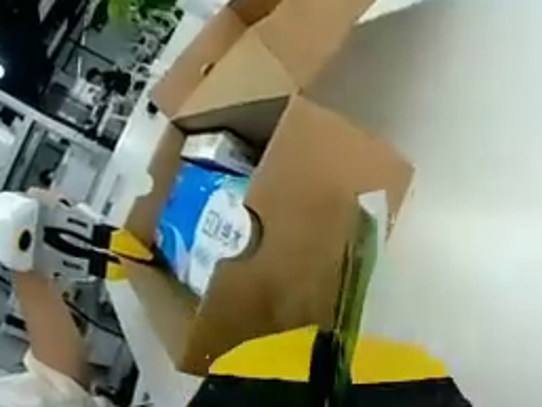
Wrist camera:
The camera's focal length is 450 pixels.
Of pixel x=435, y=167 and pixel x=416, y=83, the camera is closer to pixel x=435, y=167.
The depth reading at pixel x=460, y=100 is 28.8 centimetres.
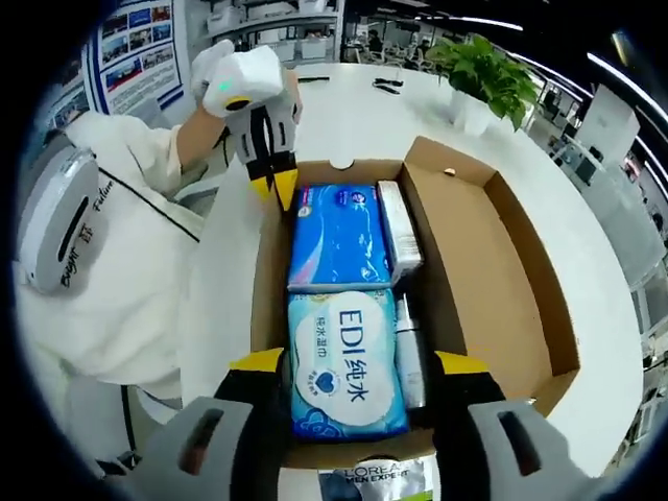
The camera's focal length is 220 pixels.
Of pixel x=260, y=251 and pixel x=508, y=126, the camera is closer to pixel x=260, y=251.
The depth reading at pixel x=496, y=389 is 6.1 centimetres.
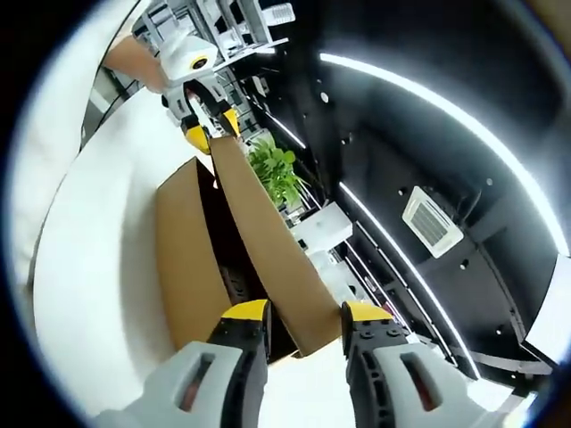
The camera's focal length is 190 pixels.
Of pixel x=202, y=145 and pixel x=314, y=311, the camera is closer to pixel x=314, y=311.
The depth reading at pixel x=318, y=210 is 557.0 centimetres.
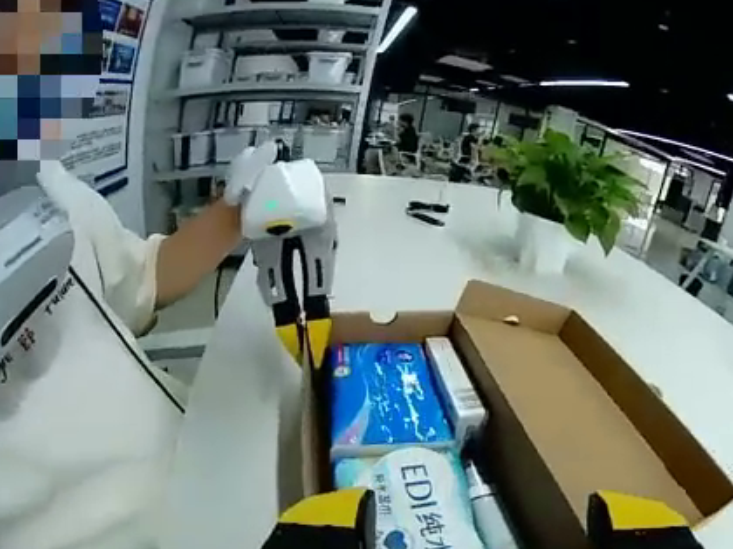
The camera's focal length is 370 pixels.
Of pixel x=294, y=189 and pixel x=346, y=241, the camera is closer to pixel x=294, y=189.
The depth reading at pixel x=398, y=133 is 514.3 centimetres.
